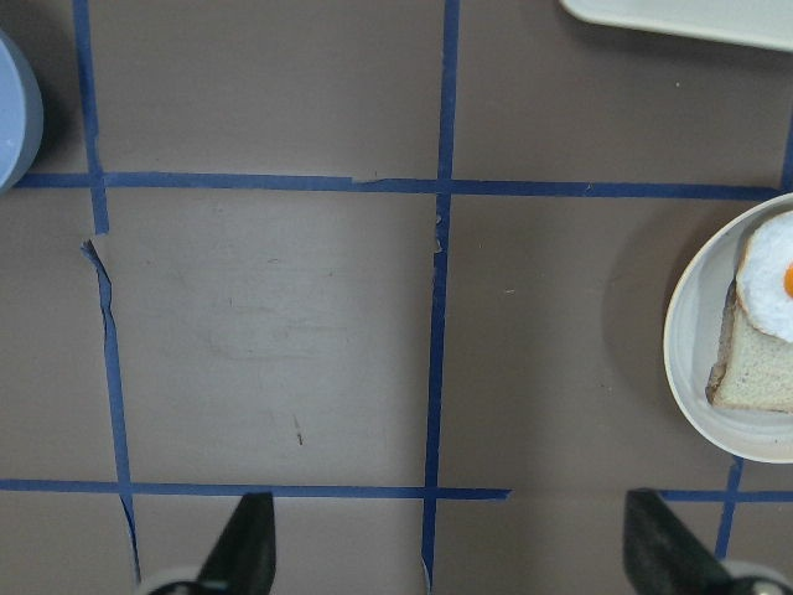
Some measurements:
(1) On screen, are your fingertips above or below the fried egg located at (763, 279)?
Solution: Below.
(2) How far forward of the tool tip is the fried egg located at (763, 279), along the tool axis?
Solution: About 23.8 cm.
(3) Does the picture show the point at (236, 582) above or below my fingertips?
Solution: Below.
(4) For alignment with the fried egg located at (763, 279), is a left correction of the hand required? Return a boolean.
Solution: False
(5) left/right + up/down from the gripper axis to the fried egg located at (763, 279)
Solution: 23.3 cm to the right / 4.5 cm up.
